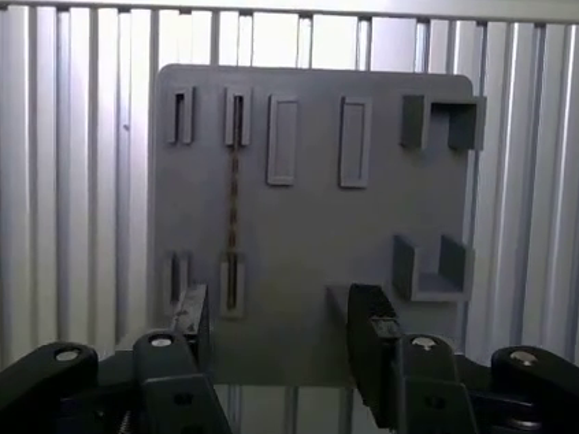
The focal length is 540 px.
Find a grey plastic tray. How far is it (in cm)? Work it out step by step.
Location: (352, 158)
Endpoints: (309, 383), (320, 71)
Size in pixels = √((320 - 309)² + (383 - 71)²) = 312 px
Physical size ≈ 21.3 cm
Depth = focal length × physical size / size in pixels = 540 × 21.3 / 312 = 36.9 cm
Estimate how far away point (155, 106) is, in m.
0.356
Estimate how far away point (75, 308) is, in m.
0.366
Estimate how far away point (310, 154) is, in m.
0.354
